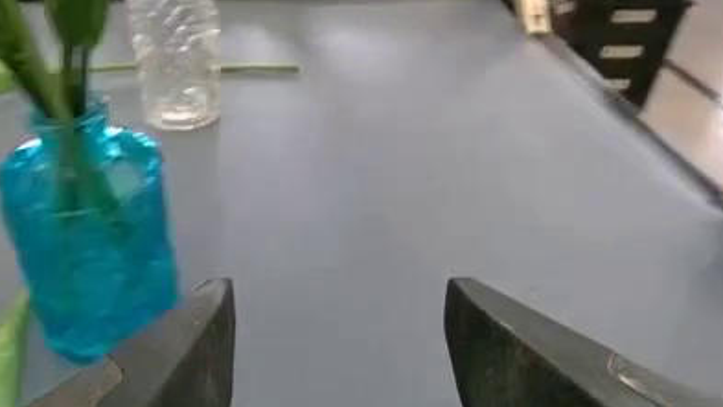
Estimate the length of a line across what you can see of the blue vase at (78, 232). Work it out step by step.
Physical span: about 5.8 cm
Opposite edges: (16, 247), (165, 213)
Apparent span = sqrt((165 - 16)^2 + (247 - 213)^2) = 153 px
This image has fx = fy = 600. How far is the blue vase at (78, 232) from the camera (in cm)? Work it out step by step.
Depth = focal length * physical span / apparent span = 600 * 5.8 / 153 = 22.7 cm
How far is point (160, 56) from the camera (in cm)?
38.4
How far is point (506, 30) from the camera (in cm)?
56.8
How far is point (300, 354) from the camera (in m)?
0.263
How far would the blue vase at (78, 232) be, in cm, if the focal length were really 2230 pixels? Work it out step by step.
Depth = focal length * physical span / apparent span = 2230 * 5.8 / 153 = 84.5 cm
